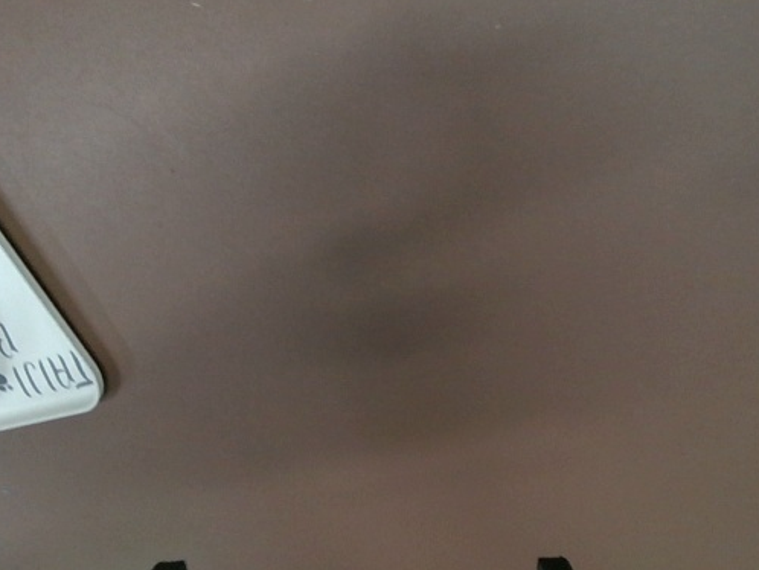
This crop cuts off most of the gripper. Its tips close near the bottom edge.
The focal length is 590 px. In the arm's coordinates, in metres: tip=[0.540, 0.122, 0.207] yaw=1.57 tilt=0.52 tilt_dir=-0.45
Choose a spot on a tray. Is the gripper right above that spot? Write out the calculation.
Tray: at (5, 352)
Spot straight below the gripper: (469, 258)
Offset right in the image ≈ -0.355 m
Offset up in the image ≈ -0.106 m
Image right, in the arm's axes = (cos(yaw), sin(yaw)) = (cos(1.57), sin(1.57)) = (0.001, 1.000)
Image up, in the arm's axes = (-sin(yaw), cos(yaw)) = (-1.000, 0.001)
Move = offset right × image right + offset up × image up = -0.355 × (0.001, 1.000) + (-0.106) × (-1.000, 0.001) = (0.106, -0.355) m
Goal = tip + move = (0.540, 0.122) + (0.106, -0.355) = (0.646, -0.233) m
Length of the move = √(0.106² + (-0.355)²) = 0.370 m
Lined up (within 0.02 m)? 0.370 ≥ 0.02, so no
